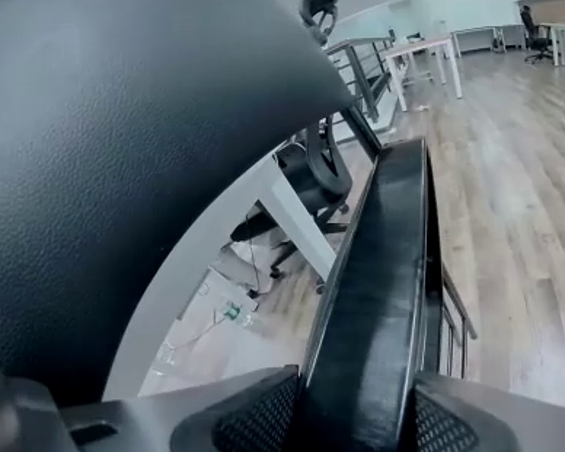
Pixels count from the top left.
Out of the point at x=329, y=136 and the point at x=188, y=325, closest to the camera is the point at x=329, y=136.
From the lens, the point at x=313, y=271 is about 1.2 m away.
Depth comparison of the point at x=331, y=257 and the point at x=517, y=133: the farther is the point at x=517, y=133.
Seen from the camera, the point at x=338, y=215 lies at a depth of 1.5 m.
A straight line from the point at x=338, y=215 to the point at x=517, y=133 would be 1.6 m long.
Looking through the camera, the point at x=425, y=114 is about 2.0 m away.
